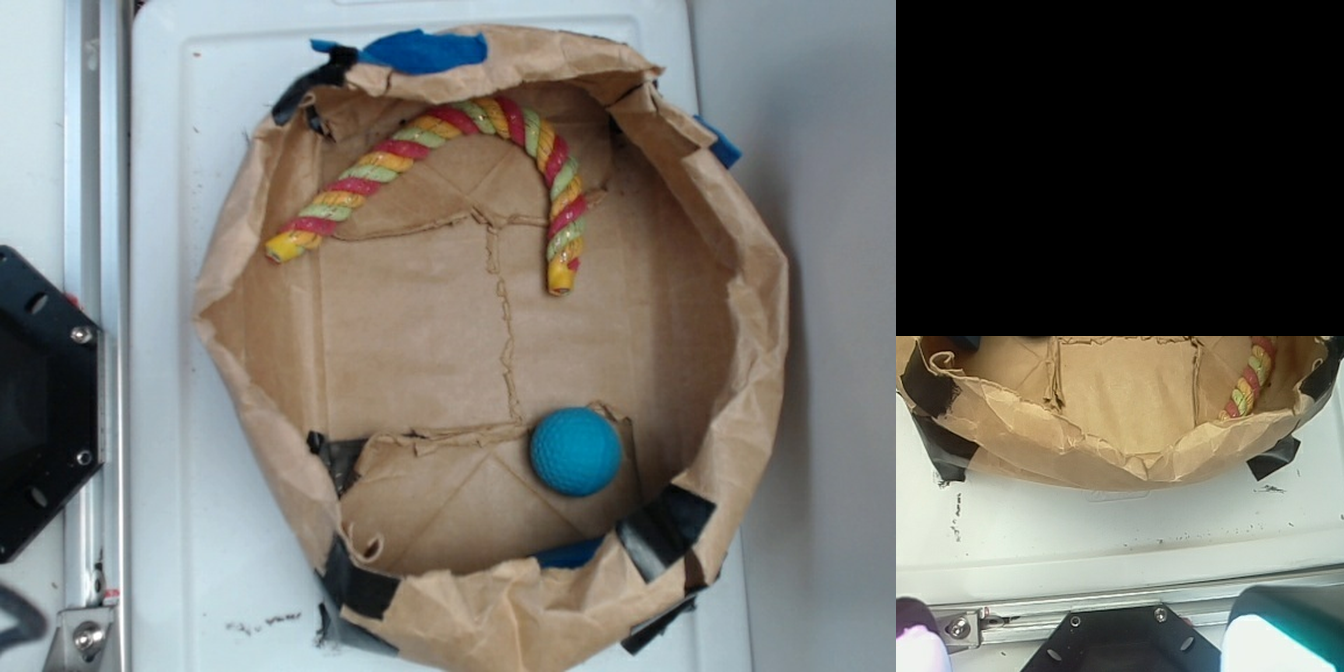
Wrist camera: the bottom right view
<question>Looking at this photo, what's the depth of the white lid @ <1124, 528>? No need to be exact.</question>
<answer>I'd say 29 cm.</answer>
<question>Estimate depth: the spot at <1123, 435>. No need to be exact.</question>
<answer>29 cm or so.</answer>
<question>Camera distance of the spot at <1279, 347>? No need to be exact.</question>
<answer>Close to 30 cm.</answer>
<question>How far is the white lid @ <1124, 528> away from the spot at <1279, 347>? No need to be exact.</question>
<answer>I'd say 18 cm.</answer>
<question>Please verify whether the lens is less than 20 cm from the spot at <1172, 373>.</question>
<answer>nope</answer>
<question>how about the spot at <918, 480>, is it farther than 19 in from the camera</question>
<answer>nope</answer>
